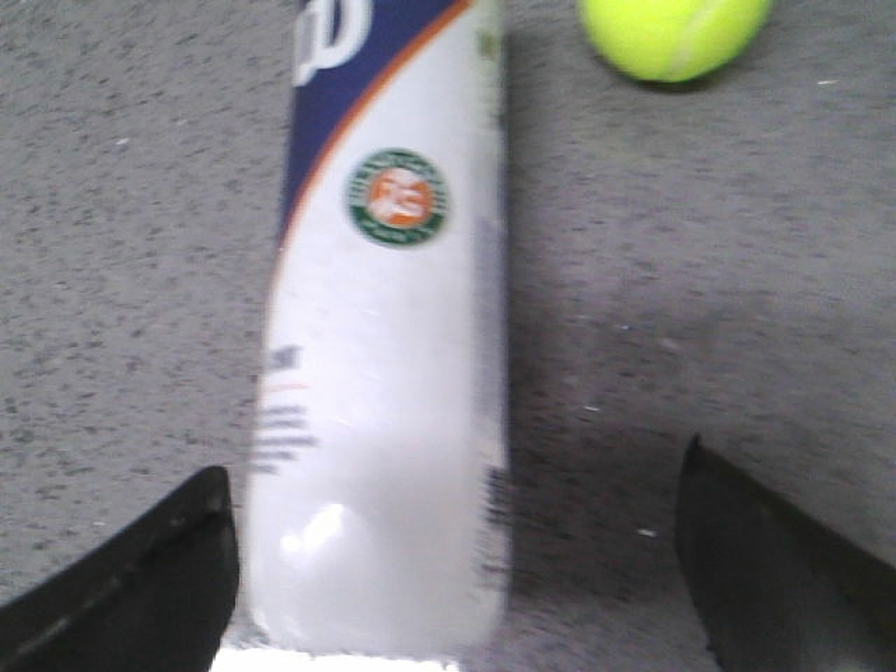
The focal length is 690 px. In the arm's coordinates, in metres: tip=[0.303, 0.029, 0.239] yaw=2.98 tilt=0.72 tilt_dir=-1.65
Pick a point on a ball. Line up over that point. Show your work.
Ball: pixel (658, 41)
Where the gripper would land: (477, 531)
Error right in the image ≈ 0.068 m
Error up in the image ≈ 0.166 m
Image right, in the arm's axes = (cos(yaw), sin(yaw)) = (cos(2.98), sin(2.98)) = (-0.987, 0.161)
Image up, in the arm's axes = (-sin(yaw), cos(yaw)) = (-0.161, -0.987)
Move = error right × image right + error up × image up = 0.068 × (-0.987, 0.161) + 0.166 × (-0.161, -0.987) = (-0.094, -0.153) m
Target = tip + move = (0.303, 0.029) + (-0.094, -0.153) = (0.209, -0.124) m
Length of the move = √((-0.094)² + (-0.153)²) = 0.180 m
Lined up already (within 0.02 m)? 0.180 ≥ 0.02, so no
